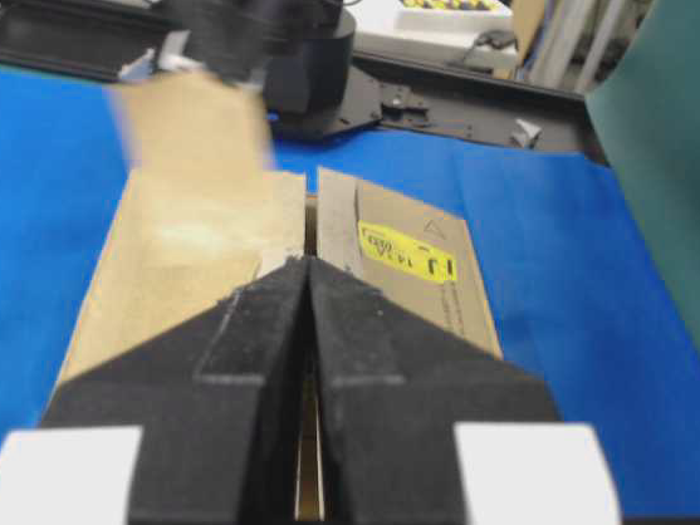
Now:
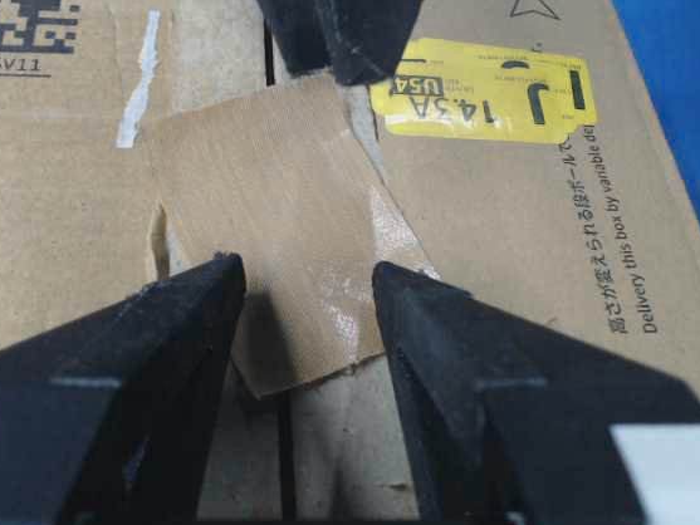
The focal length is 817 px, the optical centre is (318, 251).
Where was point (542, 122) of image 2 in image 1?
[432, 273]
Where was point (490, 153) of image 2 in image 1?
[406, 278]
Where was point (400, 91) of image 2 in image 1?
[372, 242]
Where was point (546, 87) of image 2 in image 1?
[436, 261]
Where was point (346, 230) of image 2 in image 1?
hidden
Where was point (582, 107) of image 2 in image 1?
[451, 274]
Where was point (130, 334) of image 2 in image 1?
on the gripper
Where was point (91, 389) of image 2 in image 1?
on the gripper
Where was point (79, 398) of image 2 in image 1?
on the gripper
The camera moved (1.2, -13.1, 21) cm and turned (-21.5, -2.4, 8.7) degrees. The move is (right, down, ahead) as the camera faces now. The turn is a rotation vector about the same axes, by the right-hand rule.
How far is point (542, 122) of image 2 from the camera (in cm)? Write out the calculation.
Match in image 1: (432, 273)
Lens distortion: small
Corrected for the turn = (432, 273) rotated by (21.5, 2.4, -8.7) degrees = (454, -68)
Parallax in y = -68 - 122 = -190 px
Pixels from centre = -68 - 251 = -319 px
Depth = (focal length × move down - pixels from centre × move ahead) / parallax = (817 × (-13.1) - (-319) × 21) / (-190) = (-10702.7 - (-6699)) / (-190) = -4003.7 / (-190) = 21.1 cm
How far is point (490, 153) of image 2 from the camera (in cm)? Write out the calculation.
Match in image 1: (406, 278)
Lens distortion: small
Corrected for the turn = (406, 278) rotated by (21.5, 2.4, -8.7) degrees = (427, -58)
Parallax in y = -58 - 153 = -211 px
Pixels from centre = -58 - 251 = -309 px
Depth = (focal length × move down - pixels from centre × move ahead) / parallax = (817 × (-13.1) - (-309) × 21) / (-211) = (-10702.7 - (-6489)) / (-211) = -4213.7 / (-211) = 20.0 cm
